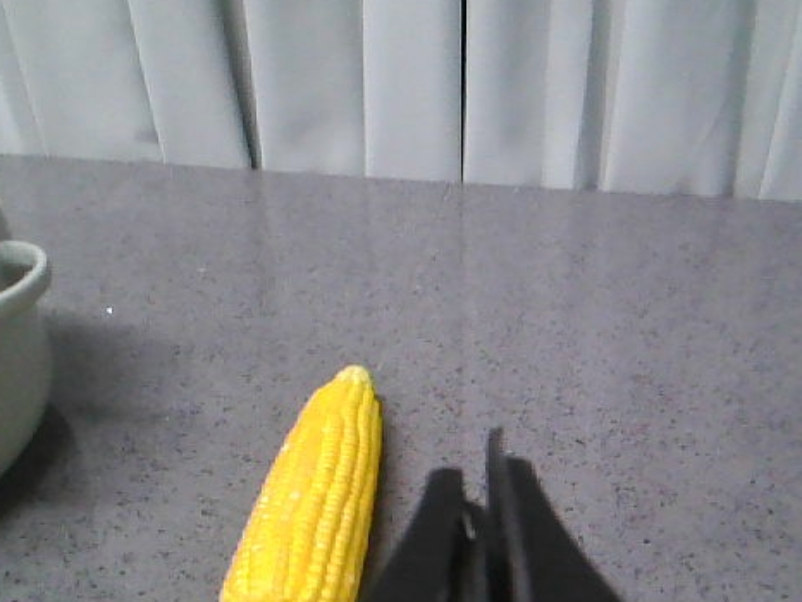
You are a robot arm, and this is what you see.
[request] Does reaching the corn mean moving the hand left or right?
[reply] Left.
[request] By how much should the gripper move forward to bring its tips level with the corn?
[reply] Around 16.5 cm.
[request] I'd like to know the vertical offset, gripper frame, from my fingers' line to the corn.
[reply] Down: 14.0 cm.
